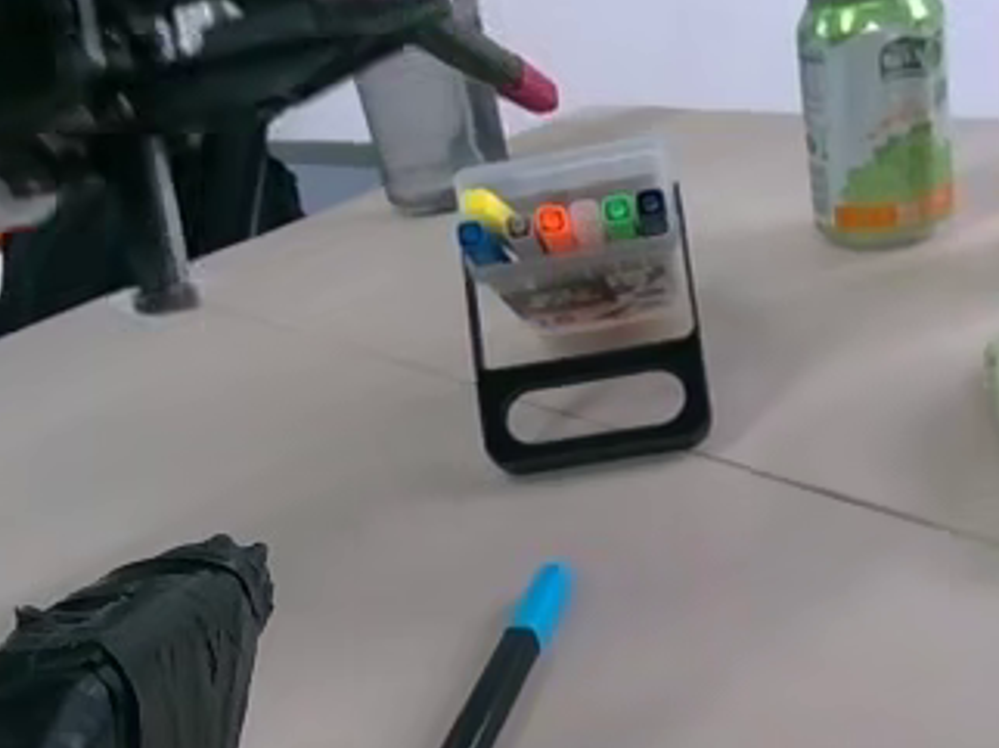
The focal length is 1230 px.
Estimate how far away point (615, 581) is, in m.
0.35
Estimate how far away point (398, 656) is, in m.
0.34
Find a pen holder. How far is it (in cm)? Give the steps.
Location: (597, 311)
Edges: (559, 157), (603, 461)
Apparent span = √((603 − 559)² + (461 − 157)²) = 307 px
Actual span ≈ 10.0 cm
Distance = focal length × actual span / apparent span = 1230 × 10.0 / 307 = 40.1 cm
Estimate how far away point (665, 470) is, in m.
0.40
